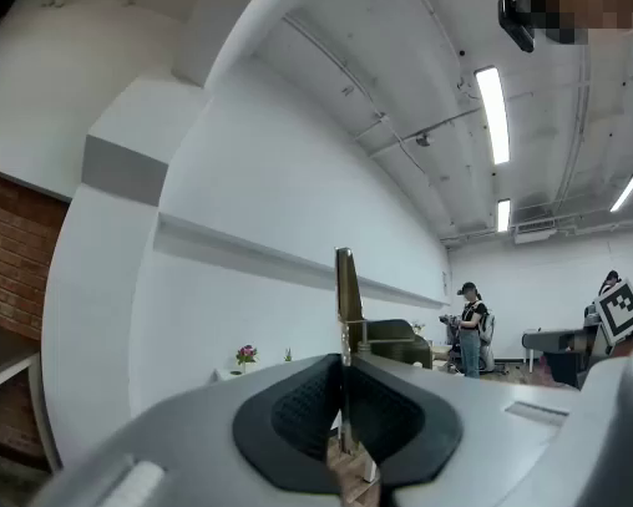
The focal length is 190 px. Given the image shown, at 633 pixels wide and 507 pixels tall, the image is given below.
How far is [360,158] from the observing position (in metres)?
2.064

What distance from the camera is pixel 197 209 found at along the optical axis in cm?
87.8

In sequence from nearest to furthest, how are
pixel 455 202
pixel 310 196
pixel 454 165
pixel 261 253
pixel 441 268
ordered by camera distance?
pixel 261 253 → pixel 310 196 → pixel 454 165 → pixel 455 202 → pixel 441 268

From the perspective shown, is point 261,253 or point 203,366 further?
point 261,253

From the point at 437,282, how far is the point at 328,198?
324.3 centimetres

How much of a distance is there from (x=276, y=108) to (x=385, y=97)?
1.195 metres

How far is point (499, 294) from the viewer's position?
3269mm

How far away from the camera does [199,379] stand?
83.8 cm

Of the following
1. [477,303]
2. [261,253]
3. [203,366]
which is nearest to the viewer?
[203,366]

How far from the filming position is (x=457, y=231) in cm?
373.4

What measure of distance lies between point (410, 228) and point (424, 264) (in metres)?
0.722

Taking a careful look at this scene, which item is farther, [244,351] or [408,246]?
[408,246]

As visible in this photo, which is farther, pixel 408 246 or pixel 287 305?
pixel 408 246

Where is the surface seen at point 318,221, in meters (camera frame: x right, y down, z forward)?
(0.012, -0.247, 1.418)

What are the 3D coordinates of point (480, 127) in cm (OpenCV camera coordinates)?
(203.4, -167.9, 162.7)

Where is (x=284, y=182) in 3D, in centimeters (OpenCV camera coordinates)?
(-22.5, -49.3, 127.3)

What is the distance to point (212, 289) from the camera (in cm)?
100.5

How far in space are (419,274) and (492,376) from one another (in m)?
2.482

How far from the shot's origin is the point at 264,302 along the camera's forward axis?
3.931ft

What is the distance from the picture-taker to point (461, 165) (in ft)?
7.424

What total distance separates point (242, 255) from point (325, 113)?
67.53 inches

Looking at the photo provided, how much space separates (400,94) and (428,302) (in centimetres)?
336.2

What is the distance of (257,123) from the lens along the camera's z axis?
119.1 cm
